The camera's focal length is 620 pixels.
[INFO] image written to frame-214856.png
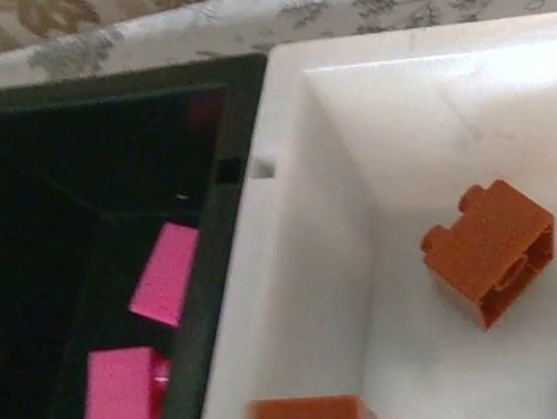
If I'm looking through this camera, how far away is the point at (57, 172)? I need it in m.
0.224 m

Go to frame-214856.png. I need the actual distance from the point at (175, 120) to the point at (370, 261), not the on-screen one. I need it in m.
0.074 m

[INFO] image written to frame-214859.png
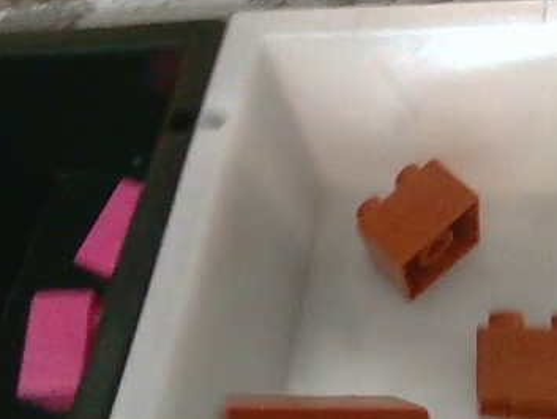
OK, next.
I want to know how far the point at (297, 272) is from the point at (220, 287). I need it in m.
0.056 m

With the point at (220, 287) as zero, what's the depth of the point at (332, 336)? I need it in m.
0.052 m

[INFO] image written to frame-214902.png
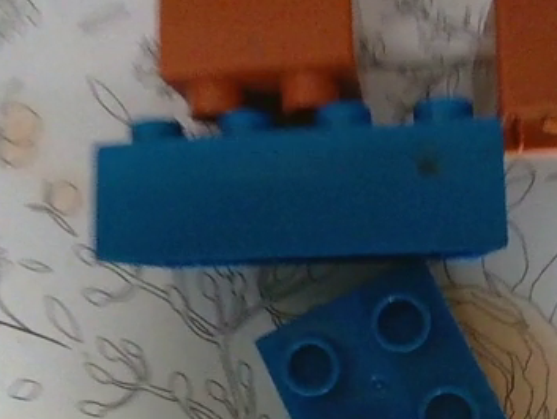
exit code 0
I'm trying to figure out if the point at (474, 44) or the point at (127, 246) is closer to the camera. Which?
the point at (127, 246)

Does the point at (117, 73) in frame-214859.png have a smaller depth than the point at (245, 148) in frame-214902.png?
no

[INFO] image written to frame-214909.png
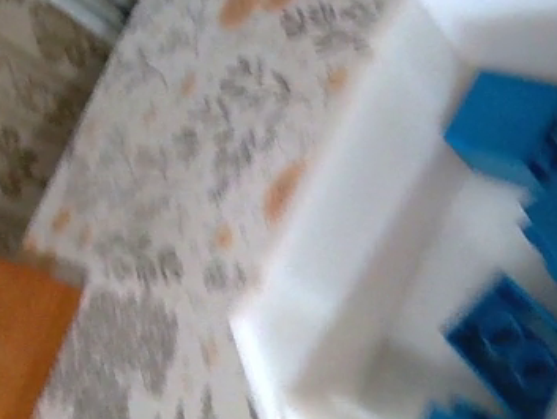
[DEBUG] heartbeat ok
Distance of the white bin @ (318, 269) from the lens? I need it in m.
0.221 m

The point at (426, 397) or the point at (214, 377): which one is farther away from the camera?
the point at (214, 377)

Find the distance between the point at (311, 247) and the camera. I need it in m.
0.216 m

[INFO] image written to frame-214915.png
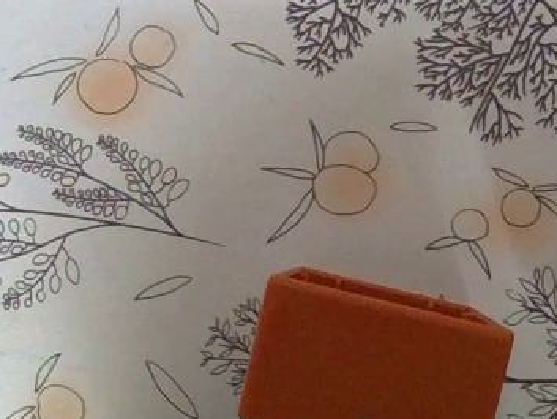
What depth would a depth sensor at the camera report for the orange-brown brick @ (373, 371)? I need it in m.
0.075 m

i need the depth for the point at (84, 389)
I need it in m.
0.113 m

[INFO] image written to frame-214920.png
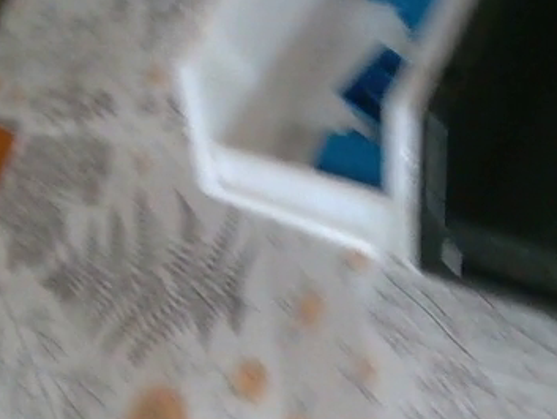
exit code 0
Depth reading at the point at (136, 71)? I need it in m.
0.426 m

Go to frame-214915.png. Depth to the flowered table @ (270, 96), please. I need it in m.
0.112 m

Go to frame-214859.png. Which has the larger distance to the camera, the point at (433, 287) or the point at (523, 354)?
the point at (433, 287)

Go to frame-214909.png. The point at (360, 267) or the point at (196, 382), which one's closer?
the point at (360, 267)

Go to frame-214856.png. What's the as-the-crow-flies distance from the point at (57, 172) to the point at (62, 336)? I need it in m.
0.064 m

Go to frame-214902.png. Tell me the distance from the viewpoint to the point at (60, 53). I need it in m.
0.140 m

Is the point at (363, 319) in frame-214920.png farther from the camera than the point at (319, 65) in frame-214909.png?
no

